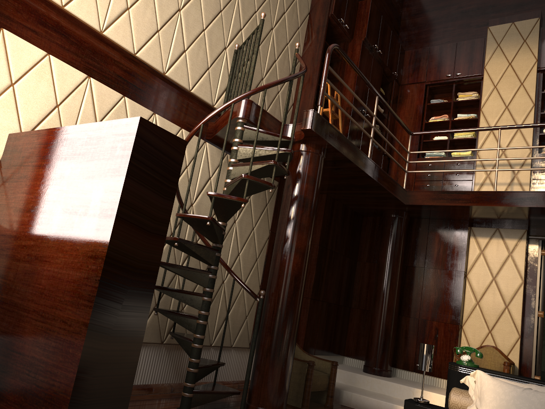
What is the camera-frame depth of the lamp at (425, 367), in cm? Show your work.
Edges: (426, 344), (421, 403)
Physical size across the view ≈ 41.2 cm
Size in the image = √((426 − 421)² + (403 − 344)²) = 59 px
Focal length ≈ 470 px
Depth = focal length × physical size / size in the image = 470 × 41.2 / 59 = 328.2 cm
